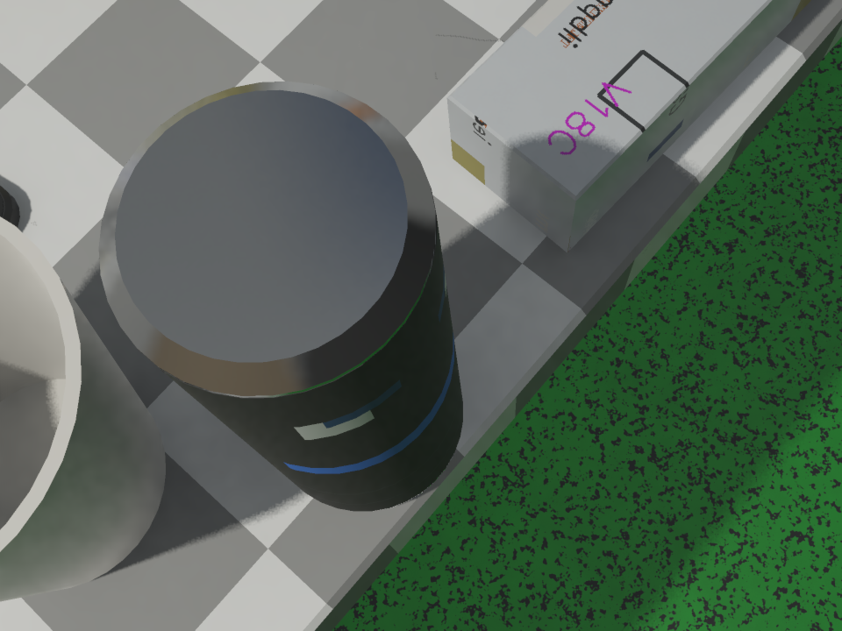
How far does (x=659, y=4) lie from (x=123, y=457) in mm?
180

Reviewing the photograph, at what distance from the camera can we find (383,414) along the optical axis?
0.600ft

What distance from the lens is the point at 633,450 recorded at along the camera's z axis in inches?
40.26

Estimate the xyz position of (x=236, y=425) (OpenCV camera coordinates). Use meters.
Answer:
(-0.032, 0.019, 0.179)

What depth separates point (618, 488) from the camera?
1012 millimetres

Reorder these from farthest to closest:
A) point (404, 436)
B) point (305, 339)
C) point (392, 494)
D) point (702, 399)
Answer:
point (702, 399) → point (392, 494) → point (404, 436) → point (305, 339)

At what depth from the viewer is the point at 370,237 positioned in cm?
15.4

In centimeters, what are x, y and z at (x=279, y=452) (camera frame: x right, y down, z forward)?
(-2.7, 2.6, 19.6)

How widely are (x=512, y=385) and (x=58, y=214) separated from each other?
14.6 cm

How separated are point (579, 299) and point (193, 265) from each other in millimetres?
156

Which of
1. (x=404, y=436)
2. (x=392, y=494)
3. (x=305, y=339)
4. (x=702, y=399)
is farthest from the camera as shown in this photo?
(x=702, y=399)

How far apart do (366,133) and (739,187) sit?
101.4 cm

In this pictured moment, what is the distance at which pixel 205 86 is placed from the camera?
0.320 m

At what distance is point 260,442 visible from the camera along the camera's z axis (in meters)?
0.190

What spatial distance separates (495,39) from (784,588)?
805 mm

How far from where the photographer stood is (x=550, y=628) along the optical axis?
97.5 centimetres

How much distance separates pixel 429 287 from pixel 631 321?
0.932 meters

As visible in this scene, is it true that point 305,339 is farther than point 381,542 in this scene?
No

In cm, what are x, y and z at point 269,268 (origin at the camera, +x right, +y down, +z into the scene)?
(-2.3, -0.7, 15.3)

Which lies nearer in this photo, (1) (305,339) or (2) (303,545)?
(1) (305,339)

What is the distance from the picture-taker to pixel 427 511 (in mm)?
290

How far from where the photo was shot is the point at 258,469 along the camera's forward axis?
280 mm
